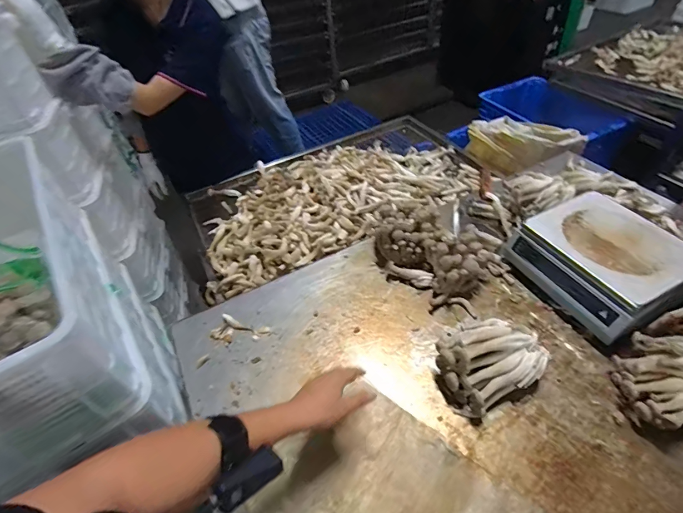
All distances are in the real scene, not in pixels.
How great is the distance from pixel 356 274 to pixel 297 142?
188.1 centimetres

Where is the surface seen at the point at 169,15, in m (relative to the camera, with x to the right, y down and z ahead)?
(-0.465, -0.652, 1.008)

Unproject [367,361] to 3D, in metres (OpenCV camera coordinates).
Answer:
(0.048, 0.195, 0.691)

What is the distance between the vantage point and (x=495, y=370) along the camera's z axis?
0.601m

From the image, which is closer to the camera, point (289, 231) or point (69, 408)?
point (69, 408)

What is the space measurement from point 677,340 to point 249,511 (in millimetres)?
713

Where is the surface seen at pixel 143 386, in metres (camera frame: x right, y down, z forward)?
(-0.297, 0.195, 0.558)

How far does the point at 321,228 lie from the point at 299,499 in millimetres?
648

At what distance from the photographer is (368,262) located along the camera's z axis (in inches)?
33.68

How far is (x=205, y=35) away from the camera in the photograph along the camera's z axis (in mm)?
1063

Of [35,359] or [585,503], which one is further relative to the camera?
[585,503]

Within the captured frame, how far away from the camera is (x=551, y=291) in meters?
0.735

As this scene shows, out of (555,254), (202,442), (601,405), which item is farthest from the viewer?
(555,254)

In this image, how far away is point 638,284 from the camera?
63.4 centimetres

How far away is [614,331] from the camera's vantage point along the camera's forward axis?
0.633 meters

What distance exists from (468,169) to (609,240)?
0.667 meters

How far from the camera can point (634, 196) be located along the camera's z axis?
3.022 ft

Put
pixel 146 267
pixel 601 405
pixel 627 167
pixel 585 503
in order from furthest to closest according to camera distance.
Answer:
pixel 627 167 → pixel 146 267 → pixel 601 405 → pixel 585 503

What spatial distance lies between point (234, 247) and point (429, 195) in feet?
1.942

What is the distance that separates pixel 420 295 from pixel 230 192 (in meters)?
0.874

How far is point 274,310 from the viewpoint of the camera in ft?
2.628

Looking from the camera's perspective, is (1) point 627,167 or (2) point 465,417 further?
(1) point 627,167

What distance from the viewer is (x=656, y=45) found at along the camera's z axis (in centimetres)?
178.7
